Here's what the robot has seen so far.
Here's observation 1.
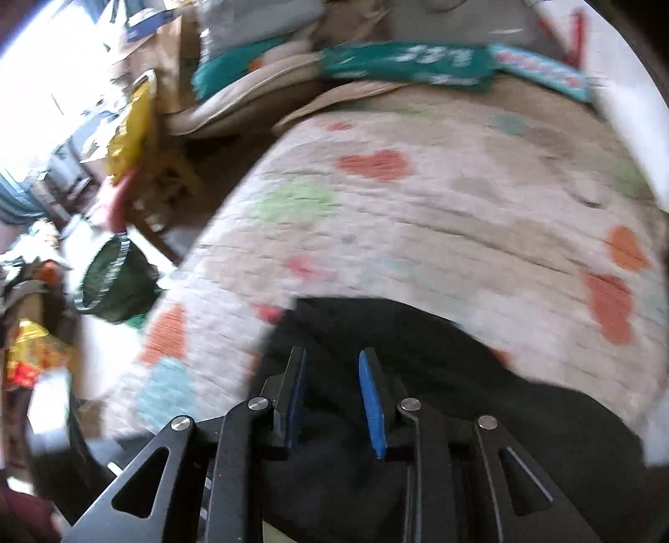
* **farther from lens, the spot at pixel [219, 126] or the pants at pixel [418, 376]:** The spot at pixel [219, 126].
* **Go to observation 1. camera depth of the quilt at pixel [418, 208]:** 22.2 centimetres.
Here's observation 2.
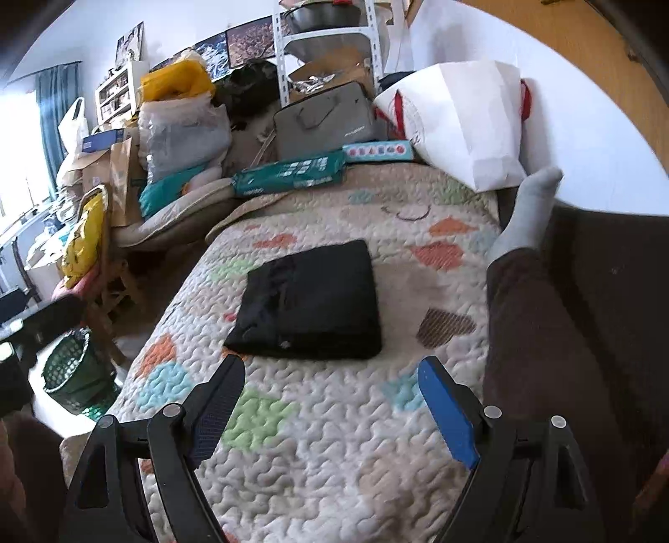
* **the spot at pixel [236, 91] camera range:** 86.5 centimetres.
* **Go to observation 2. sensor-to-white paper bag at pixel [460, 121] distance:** 43.2 centimetres.
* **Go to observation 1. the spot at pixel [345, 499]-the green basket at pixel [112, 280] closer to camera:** The spot at pixel [345, 499].
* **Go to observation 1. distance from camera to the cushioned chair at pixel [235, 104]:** 41.2 centimetres.
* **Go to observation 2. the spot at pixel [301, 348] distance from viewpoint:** 28.7 centimetres.
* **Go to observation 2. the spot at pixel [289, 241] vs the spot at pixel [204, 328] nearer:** The spot at pixel [204, 328].
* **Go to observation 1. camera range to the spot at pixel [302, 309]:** 19.7 centimetres.
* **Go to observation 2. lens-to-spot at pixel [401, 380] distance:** 25.9 centimetres.
